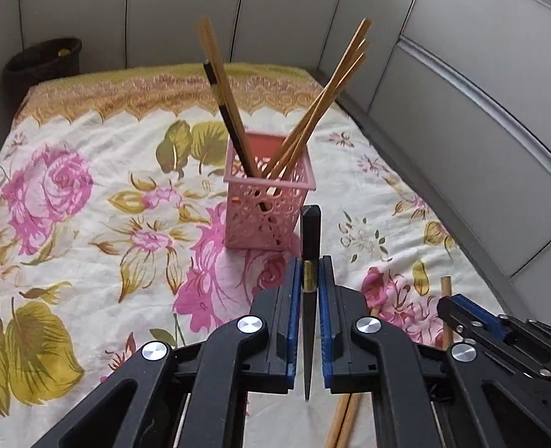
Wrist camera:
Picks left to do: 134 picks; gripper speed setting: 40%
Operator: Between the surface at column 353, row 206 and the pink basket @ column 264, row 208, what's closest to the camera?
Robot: pink basket @ column 264, row 208
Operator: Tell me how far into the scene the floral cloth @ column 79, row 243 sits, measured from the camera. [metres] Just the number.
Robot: 0.284
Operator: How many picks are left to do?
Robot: There are 134 picks left to do.
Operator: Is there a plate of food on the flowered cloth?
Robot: No, there isn't.
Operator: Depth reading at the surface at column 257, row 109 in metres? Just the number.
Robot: 0.494
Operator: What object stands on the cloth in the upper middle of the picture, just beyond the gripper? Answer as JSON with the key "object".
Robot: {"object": "pink basket holding sticks"}
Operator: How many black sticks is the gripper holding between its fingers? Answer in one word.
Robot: One
